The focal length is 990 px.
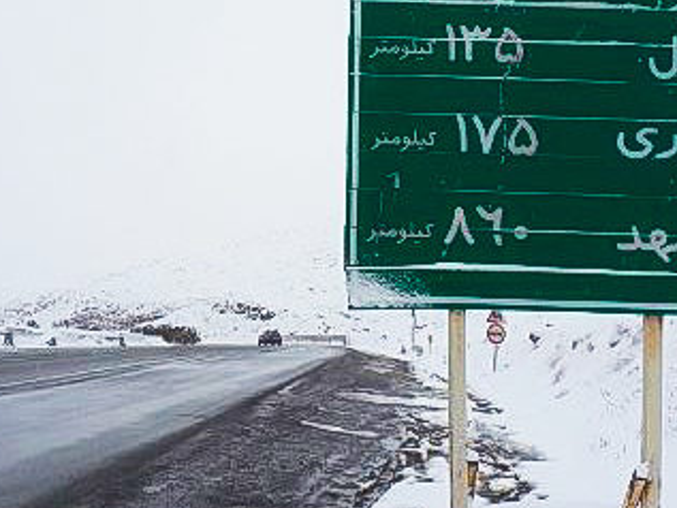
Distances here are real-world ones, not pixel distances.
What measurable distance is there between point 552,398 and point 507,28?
12620mm

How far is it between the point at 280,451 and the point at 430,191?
5958mm

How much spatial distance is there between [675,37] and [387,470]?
5183mm

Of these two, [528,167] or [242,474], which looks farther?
[242,474]

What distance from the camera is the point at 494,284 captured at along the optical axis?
4493 mm

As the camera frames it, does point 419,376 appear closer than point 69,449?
No

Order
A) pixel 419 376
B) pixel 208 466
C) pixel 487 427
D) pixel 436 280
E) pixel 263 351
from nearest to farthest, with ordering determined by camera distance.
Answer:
pixel 436 280 < pixel 208 466 < pixel 487 427 < pixel 419 376 < pixel 263 351

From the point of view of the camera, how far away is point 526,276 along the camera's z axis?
452 centimetres

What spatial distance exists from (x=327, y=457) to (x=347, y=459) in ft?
0.79

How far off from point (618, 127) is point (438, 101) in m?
0.84

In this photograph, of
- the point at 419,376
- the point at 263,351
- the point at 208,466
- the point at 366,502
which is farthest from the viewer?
the point at 263,351

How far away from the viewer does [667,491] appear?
744 centimetres

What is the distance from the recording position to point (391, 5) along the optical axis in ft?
15.2

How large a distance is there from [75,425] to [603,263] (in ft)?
26.1

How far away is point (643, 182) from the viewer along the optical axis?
15.1ft

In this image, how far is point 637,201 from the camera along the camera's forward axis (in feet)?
15.1

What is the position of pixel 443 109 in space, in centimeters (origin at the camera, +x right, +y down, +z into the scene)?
(49, -67, 458)

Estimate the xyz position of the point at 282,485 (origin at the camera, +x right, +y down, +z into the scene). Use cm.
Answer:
(-44, 181, 795)

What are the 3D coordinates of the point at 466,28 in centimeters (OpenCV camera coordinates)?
(61, -106, 463)

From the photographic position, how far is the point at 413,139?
15.0 feet

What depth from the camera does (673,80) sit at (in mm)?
4633

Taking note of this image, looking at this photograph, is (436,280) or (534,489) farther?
(534,489)

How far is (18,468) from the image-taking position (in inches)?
311
